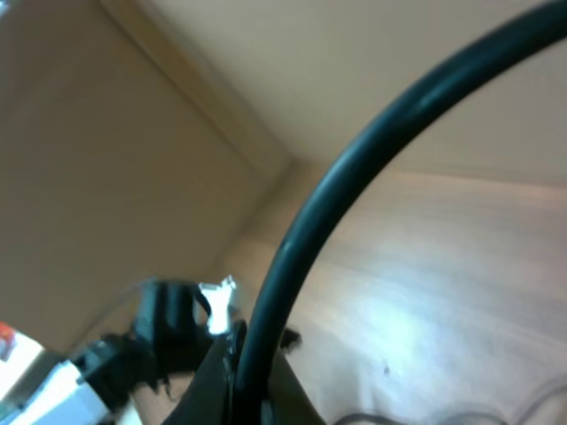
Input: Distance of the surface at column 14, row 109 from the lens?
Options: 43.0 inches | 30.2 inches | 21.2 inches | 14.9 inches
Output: 30.2 inches
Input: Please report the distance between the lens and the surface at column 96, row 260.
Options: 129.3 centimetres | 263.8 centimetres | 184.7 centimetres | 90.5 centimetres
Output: 90.5 centimetres
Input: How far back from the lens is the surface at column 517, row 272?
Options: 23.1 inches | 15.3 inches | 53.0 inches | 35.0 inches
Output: 23.1 inches
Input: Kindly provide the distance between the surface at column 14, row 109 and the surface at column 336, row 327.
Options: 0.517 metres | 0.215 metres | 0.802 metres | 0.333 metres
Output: 0.802 metres
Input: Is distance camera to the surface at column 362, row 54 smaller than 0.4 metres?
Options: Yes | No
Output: No
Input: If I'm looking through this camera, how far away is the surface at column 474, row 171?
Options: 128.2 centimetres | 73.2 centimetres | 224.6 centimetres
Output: 73.2 centimetres
